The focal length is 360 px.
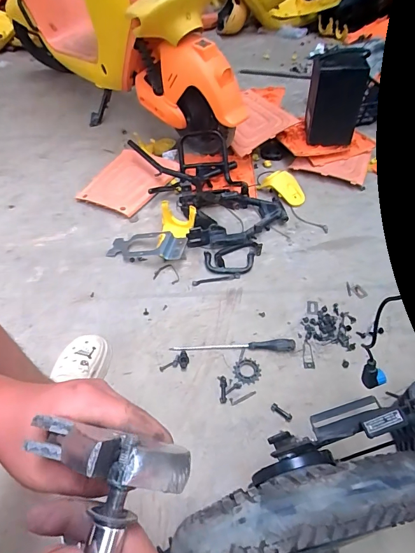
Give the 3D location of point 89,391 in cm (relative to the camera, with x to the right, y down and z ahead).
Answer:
(-8.6, 8.3, 26.2)

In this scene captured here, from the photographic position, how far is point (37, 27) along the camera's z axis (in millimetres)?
1598

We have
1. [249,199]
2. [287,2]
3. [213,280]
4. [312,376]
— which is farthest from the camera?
[287,2]

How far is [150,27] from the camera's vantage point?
3.733 feet

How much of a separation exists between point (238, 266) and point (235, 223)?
0.216 m

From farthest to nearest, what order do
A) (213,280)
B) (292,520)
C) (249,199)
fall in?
(249,199) → (213,280) → (292,520)

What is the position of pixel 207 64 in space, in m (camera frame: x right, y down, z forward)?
(-0.001, -0.675, 1.150)

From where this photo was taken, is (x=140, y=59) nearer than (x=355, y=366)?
No

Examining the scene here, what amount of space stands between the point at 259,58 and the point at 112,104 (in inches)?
43.87

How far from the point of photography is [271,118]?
1435 millimetres

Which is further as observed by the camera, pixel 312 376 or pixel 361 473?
pixel 312 376

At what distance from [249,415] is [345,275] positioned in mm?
503

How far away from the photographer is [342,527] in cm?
35.2

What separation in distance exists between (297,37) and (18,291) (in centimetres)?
231.0

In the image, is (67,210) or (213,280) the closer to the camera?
(213,280)

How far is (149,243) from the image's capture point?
3.693ft

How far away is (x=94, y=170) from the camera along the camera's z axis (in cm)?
144.7

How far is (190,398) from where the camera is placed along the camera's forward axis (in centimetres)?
83.3

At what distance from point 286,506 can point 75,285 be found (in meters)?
0.850

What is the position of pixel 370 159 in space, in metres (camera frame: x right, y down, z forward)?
(0.628, -0.452, 1.391)

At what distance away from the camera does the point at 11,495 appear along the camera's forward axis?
0.734 meters

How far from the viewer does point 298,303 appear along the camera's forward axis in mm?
980

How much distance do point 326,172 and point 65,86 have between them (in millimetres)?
1573
